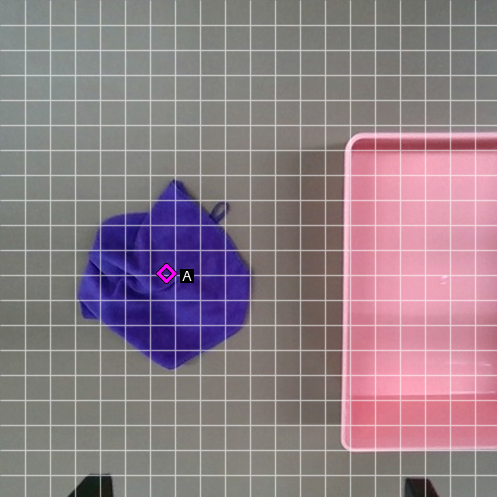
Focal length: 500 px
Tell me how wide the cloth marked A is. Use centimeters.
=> 17.5 centimetres or so.
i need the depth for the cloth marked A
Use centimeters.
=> Maybe 54.2 centimetres.
